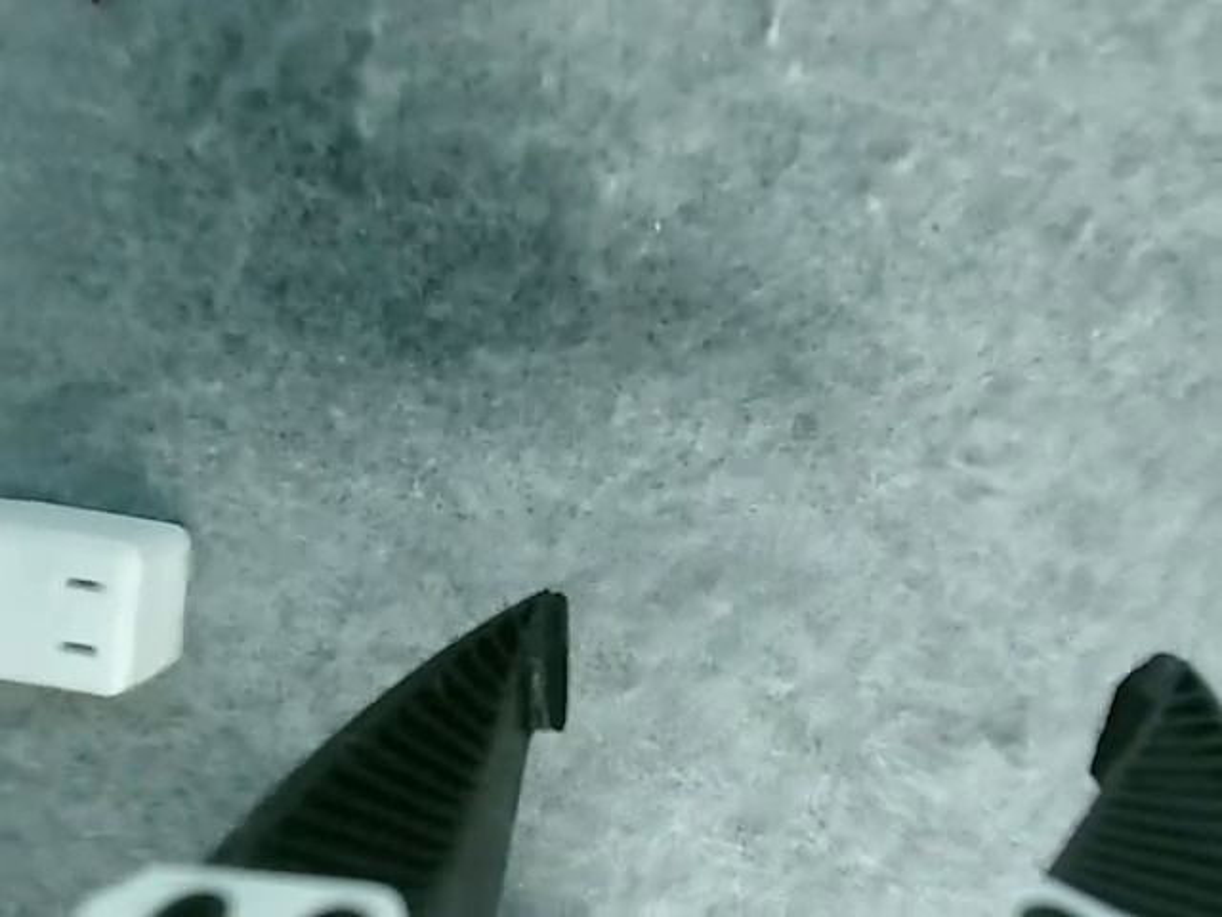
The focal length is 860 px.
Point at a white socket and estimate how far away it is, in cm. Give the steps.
Location: (88, 608)
Edges: (80, 692), (97, 513)
Size in the image = sqrt((97 - 80)^2 + (692 - 513)^2) = 180 px
Actual size: about 3.2 cm
Distance from the camera = focal length * actual size / size in the image = 860 * 3.2 / 180 = 15.3 cm
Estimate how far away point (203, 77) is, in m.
0.157
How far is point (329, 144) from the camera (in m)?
0.158
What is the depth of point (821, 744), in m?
0.180
